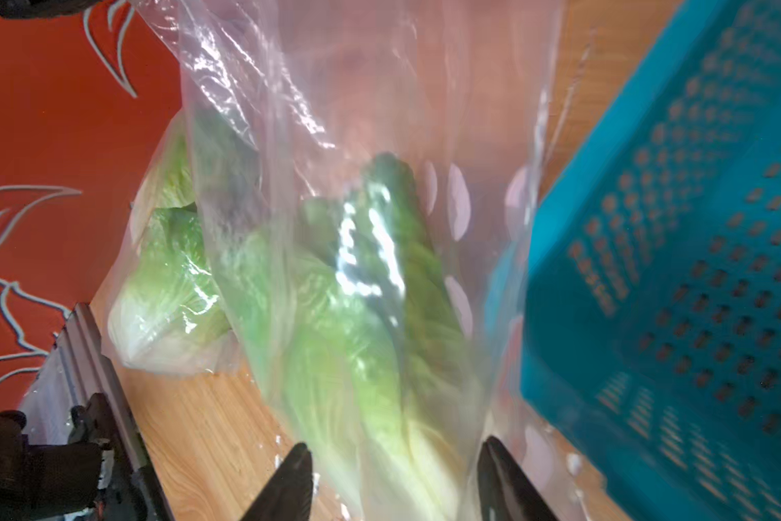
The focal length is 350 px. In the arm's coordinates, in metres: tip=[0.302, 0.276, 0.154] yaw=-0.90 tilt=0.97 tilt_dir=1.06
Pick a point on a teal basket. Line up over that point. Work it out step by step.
Teal basket: at (712, 365)
Spot straight below the gripper: (511, 441)
Offset right in the image ≈ 0.102 m
Offset up in the image ≈ 0.034 m
Image right, in the arm's axes = (cos(yaw), sin(yaw)) = (cos(-0.90), sin(-0.90)) = (0.622, -0.783)
Image up, in the arm's axes = (-sin(yaw), cos(yaw)) = (0.783, 0.622)
Move = offset right × image right + offset up × image up = 0.102 × (0.622, -0.783) + 0.034 × (0.783, 0.622) = (0.090, -0.059) m
Target = tip + move = (0.302, 0.276) + (0.090, -0.059) = (0.392, 0.217) m
Distance to move = √(0.090² + (-0.059)²) = 0.108 m
Lined up before moving (within 0.02 m)? 0.108 ≥ 0.02, so no
